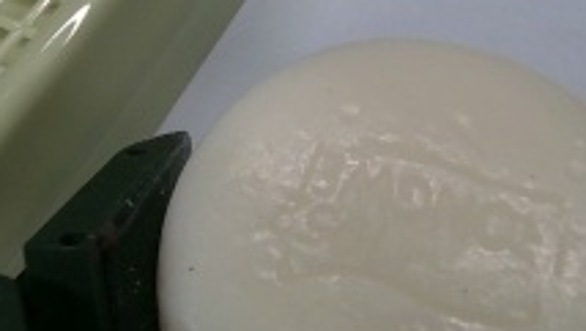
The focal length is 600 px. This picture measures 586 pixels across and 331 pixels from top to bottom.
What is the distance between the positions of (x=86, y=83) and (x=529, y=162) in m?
0.07

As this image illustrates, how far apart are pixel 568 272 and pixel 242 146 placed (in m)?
0.04

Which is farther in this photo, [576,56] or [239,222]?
[576,56]

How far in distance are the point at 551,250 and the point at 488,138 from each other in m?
0.01

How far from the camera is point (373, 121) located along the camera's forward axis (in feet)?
0.23

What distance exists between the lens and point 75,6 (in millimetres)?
96

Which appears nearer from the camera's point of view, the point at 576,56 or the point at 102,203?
the point at 102,203

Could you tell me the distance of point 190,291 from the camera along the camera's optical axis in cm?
6.9

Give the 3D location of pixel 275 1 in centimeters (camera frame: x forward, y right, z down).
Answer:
(13.5, -0.4, -3.7)

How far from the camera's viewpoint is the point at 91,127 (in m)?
0.10

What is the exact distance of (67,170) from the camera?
10.1cm

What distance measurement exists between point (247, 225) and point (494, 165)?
0.03 meters

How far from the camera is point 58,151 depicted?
9.9 cm

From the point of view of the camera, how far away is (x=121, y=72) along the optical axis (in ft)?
0.35

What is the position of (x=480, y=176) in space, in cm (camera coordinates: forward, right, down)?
(6.6, 2.1, 0.1)

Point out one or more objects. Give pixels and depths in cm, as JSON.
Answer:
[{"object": "soap", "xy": [412, 263], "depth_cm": 6.4}]

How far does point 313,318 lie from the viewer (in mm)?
64
